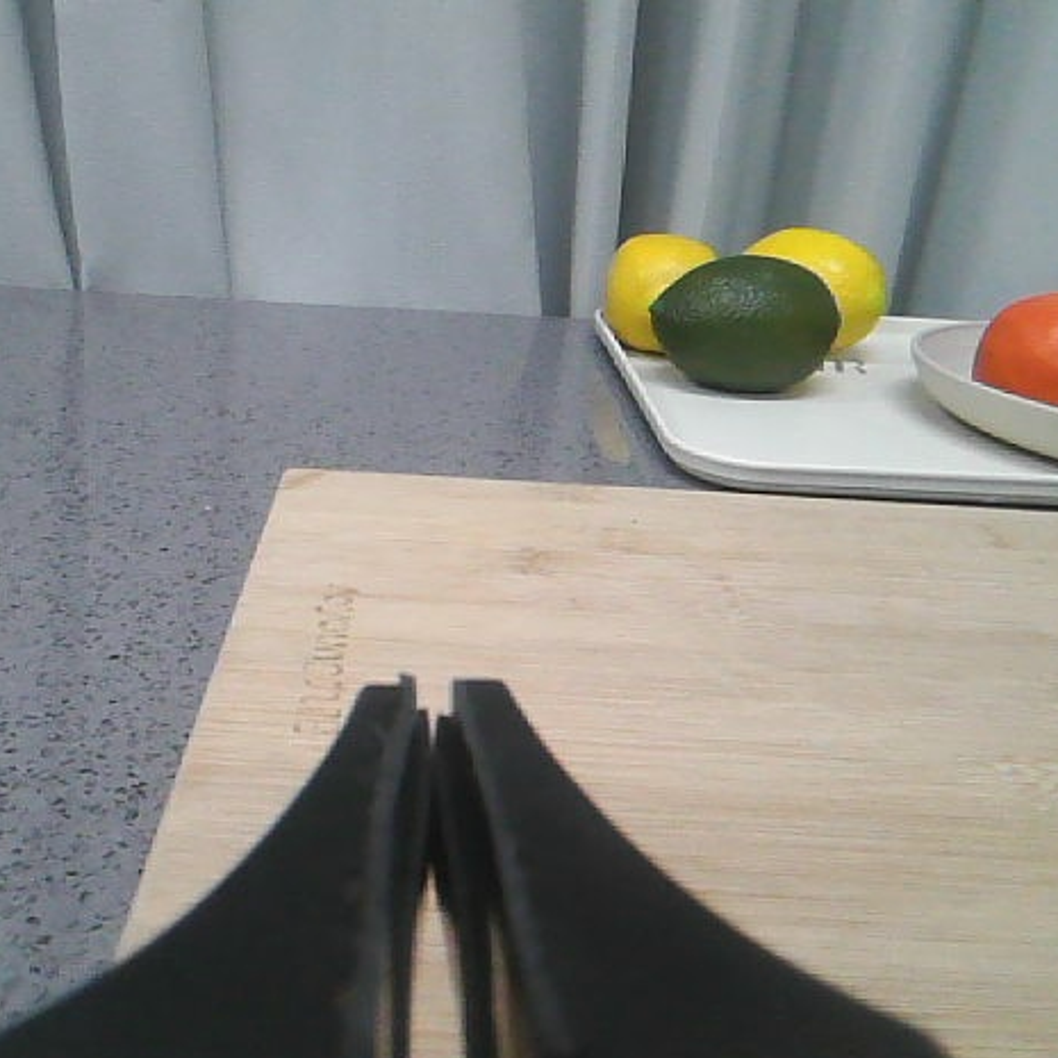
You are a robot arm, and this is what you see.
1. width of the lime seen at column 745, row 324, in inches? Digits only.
3.3
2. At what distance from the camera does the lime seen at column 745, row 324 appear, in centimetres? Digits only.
51.7
